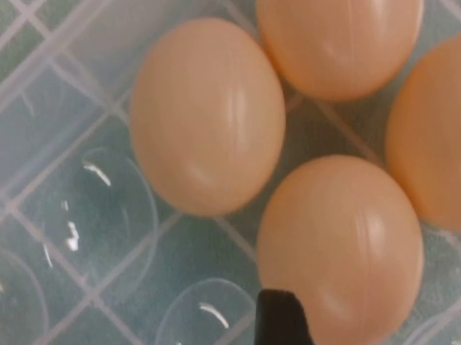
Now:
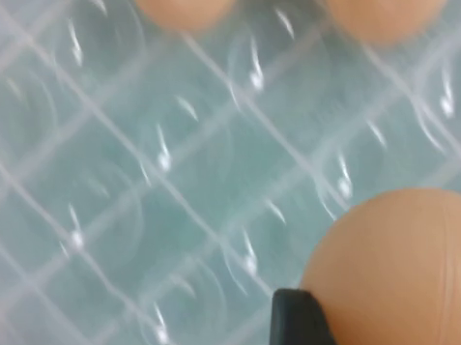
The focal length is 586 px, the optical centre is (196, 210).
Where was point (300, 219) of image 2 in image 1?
out of view
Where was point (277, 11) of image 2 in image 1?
hidden
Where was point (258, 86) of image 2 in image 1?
hidden
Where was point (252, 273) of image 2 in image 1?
out of view
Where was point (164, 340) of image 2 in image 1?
out of view
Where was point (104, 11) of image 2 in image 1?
[111, 181]
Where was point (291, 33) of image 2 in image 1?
hidden
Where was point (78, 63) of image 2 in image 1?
[78, 243]
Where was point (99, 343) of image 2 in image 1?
out of view
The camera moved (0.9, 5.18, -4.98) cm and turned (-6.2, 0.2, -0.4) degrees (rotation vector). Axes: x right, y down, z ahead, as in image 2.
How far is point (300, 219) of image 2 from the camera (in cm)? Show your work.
Match in image 1: out of view, so can't triangulate
Depth ~ 24.7 cm
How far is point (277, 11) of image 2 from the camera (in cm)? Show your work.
Match in image 1: hidden, so can't triangulate
Depth ~ 23.8 cm
